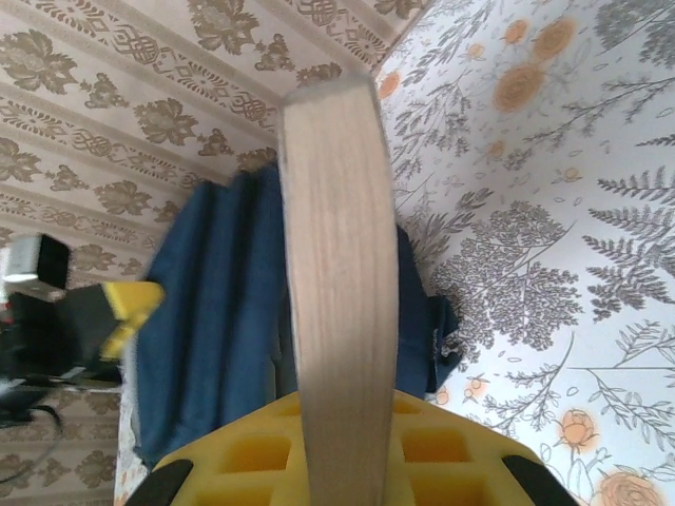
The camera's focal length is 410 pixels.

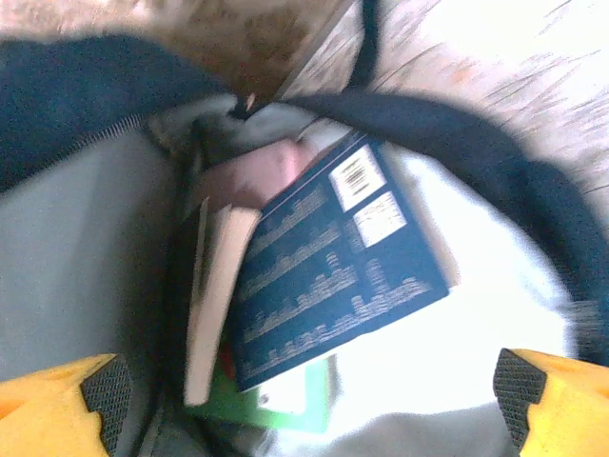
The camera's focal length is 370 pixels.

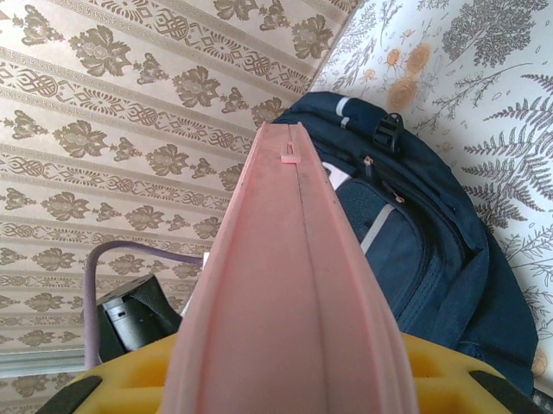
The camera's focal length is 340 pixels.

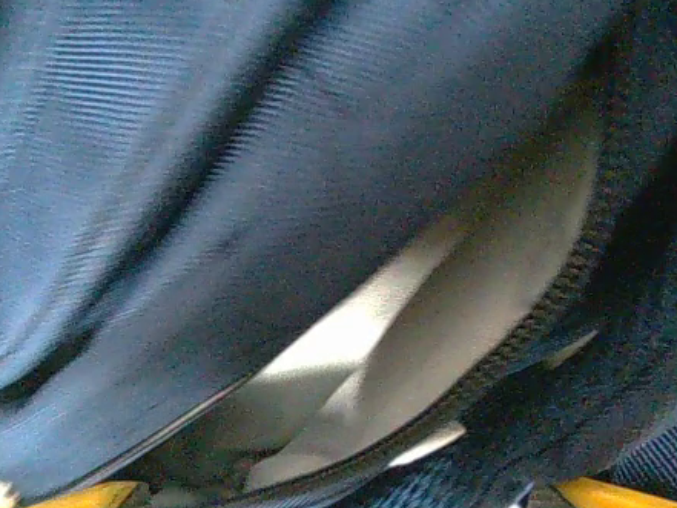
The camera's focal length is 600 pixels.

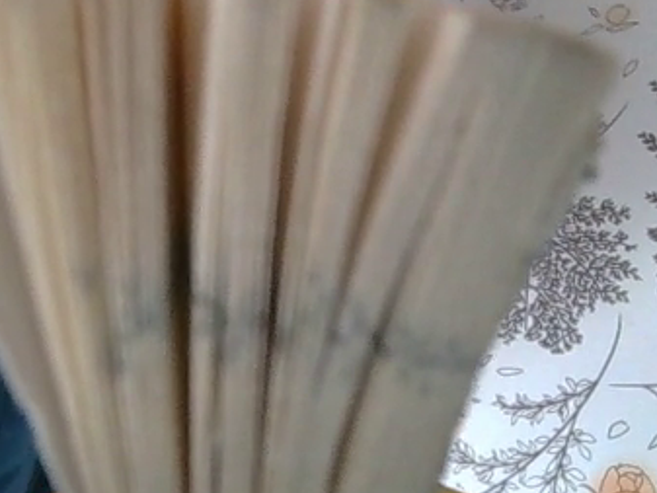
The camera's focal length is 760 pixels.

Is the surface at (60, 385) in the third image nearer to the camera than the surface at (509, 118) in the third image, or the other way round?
The surface at (509, 118) in the third image, I think.
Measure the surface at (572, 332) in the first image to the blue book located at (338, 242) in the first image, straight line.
It comes to 25.6 cm.
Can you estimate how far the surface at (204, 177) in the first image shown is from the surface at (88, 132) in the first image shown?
They're about 14.6 cm apart.
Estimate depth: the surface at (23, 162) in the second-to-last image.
Estimated at 9.4 cm.
